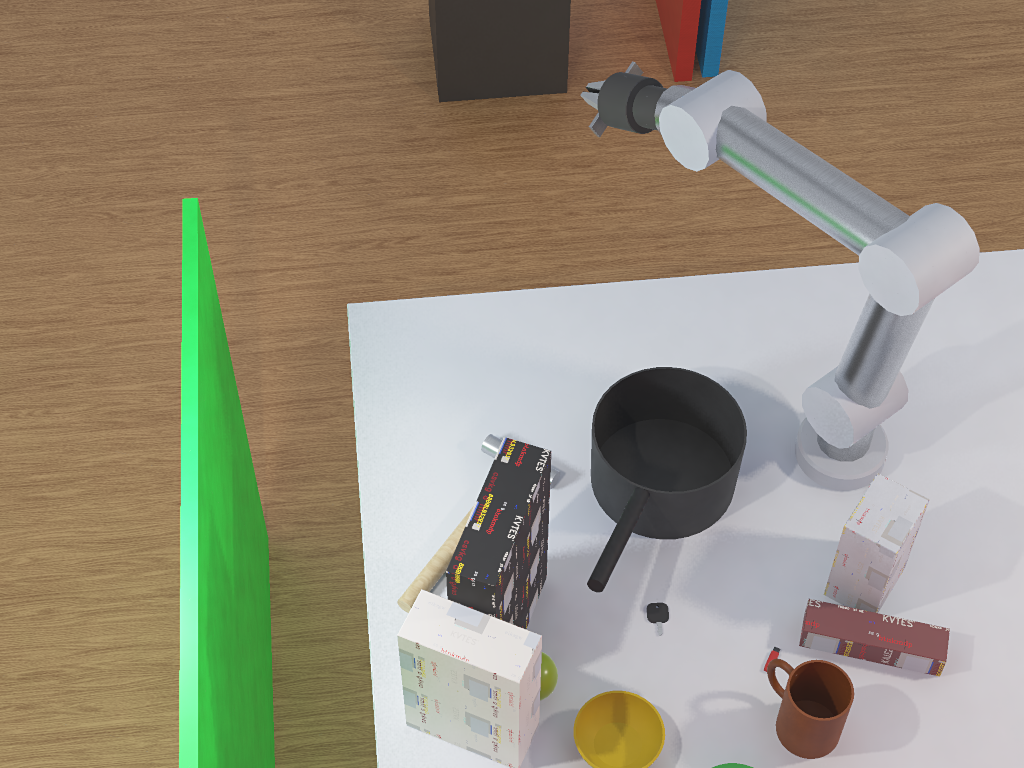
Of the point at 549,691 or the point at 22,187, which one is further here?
the point at 22,187

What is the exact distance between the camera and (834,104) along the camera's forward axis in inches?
144.25

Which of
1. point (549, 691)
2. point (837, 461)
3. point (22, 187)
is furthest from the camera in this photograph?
point (22, 187)

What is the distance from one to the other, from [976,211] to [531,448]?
1774mm

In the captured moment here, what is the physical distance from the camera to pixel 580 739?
209.6 centimetres

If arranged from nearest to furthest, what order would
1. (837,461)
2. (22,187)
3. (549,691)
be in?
(549,691), (837,461), (22,187)

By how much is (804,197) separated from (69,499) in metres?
1.56

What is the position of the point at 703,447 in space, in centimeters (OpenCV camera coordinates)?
(26.0, 8.6, 236.9)

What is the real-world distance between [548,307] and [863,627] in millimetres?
665

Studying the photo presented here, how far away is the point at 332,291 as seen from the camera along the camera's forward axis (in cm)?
335.7

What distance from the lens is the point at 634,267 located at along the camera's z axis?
3.40 metres

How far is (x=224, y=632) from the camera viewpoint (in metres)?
2.21

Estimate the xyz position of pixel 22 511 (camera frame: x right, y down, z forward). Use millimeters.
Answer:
(-857, 223, 3058)

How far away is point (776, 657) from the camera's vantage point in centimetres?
217.9

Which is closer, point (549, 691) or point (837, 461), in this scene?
point (549, 691)

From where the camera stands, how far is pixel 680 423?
7.850 ft

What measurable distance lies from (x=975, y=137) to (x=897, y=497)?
1687 millimetres

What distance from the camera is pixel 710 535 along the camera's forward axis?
229.1cm

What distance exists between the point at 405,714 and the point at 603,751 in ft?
0.80

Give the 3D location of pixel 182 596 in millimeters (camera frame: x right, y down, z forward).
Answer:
(-371, 240, 1968)

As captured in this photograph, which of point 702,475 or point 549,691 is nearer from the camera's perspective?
point 549,691

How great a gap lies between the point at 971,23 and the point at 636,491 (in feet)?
6.71

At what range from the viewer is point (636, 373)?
2.31m
